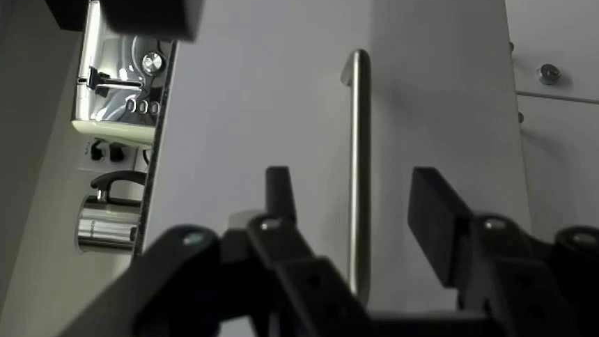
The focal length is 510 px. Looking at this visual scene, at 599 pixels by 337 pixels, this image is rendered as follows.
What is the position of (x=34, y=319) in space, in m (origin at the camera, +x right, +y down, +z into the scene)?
(-0.506, 0.290, 0.953)

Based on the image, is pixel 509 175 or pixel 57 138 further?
pixel 57 138

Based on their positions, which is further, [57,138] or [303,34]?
[57,138]

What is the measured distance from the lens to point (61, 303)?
3.188 ft

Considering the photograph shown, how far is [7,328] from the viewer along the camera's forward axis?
0.940 m

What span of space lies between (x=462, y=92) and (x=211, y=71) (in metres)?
0.109

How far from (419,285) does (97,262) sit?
3.086 feet

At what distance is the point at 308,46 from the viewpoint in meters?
0.228

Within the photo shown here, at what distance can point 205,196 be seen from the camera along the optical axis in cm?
19.9

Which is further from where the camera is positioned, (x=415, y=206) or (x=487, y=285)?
(x=415, y=206)

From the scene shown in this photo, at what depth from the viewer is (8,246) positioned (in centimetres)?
98.3

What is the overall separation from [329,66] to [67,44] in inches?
43.06

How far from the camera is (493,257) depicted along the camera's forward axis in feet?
0.364

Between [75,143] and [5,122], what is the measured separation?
0.517 ft

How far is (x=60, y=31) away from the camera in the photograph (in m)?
1.145

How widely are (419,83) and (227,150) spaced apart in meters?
0.089

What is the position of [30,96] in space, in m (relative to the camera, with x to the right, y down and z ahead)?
(-0.599, -0.160, 1.085)

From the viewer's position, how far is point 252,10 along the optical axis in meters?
0.231

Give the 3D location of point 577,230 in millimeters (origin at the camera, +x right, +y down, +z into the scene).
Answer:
(65, 14, 127)

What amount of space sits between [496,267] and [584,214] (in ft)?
1.550

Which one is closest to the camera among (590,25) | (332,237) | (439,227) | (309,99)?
(439,227)

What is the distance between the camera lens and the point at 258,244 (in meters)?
0.118

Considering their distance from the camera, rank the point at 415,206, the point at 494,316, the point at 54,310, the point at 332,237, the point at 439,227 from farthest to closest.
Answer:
the point at 54,310 → the point at 332,237 → the point at 415,206 → the point at 439,227 → the point at 494,316
